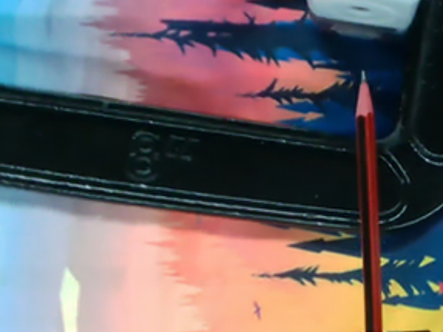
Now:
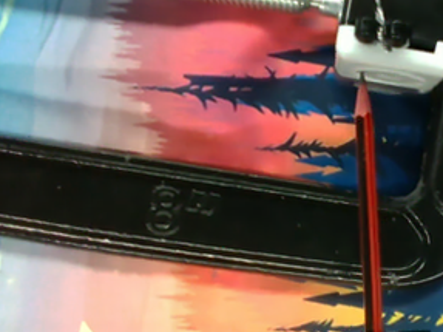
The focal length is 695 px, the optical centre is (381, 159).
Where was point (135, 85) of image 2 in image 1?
[113, 32]
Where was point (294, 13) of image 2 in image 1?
out of view
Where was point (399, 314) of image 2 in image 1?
[384, 260]
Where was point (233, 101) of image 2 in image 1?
[212, 46]
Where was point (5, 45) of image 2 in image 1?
out of view
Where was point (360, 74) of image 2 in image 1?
[333, 12]
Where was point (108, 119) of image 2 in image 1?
[90, 68]
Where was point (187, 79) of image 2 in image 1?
[164, 24]
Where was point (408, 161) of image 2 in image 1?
[386, 102]
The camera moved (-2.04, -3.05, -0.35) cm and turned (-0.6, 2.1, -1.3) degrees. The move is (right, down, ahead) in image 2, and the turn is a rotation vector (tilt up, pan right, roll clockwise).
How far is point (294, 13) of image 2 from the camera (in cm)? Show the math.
Same point in image 1: out of view, so can't triangulate
Depth by eye: about 32.6 cm
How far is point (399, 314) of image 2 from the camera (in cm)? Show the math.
Same point in image 1: (384, 260)
Lens distortion: small
With the camera's turn undone = (384, 260) rotated by (0.6, -2.1, 1.3) degrees = (356, 252)
Shift in y = 252 - 314 = -62 px
Pixels from centre = 252 - 159 = 93 px
Depth = (focal length * move down - pixels from centre * move ahead) / shift = (695 * (-3.05) - 93 * (-0.35)) / (-62) = (-2119.75 - (-32.55)) / (-62) = -2087.2 / (-62) = 33.7 cm
